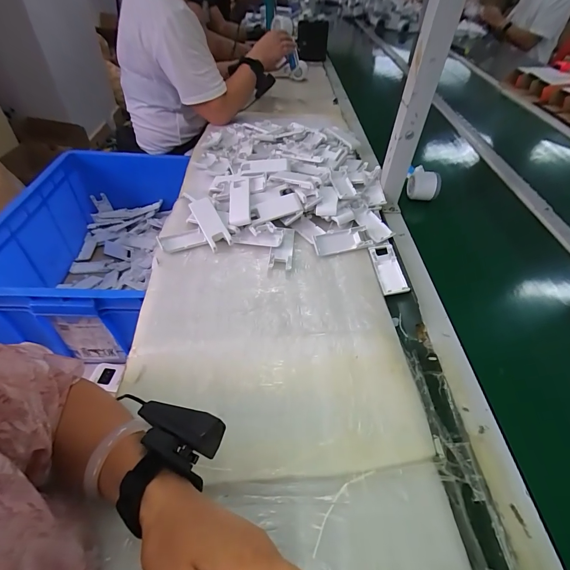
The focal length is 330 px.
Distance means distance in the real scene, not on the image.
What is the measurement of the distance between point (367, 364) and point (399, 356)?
4.7 centimetres

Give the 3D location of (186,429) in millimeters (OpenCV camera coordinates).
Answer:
(-79, 115, 264)

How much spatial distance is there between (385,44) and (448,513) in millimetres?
2529

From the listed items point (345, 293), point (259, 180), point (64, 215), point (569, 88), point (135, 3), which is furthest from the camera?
point (569, 88)

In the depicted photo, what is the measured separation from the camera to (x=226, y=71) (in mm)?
1072

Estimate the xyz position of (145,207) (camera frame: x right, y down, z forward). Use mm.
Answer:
(-401, -223, 953)

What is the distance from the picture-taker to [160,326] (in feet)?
1.451

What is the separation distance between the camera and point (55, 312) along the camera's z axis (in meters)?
0.559

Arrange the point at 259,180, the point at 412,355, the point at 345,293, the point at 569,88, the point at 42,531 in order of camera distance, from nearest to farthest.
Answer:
the point at 42,531, the point at 412,355, the point at 345,293, the point at 259,180, the point at 569,88

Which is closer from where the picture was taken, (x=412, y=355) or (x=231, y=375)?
(x=231, y=375)

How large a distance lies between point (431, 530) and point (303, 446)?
0.139 metres

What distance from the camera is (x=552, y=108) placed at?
1.208 metres

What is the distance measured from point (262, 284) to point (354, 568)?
349mm

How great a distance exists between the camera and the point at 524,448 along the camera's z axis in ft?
1.548

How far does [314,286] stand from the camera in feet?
1.721

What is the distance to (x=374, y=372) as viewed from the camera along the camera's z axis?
41.5cm

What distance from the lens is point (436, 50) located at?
1.652ft

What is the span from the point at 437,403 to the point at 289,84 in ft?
4.178

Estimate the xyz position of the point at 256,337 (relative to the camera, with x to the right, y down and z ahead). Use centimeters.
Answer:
(-3.8, 7.0, 44.1)

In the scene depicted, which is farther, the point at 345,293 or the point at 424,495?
the point at 345,293

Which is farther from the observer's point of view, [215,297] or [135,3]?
[135,3]

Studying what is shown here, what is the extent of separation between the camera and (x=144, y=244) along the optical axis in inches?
35.33

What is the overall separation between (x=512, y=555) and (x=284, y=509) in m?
0.214
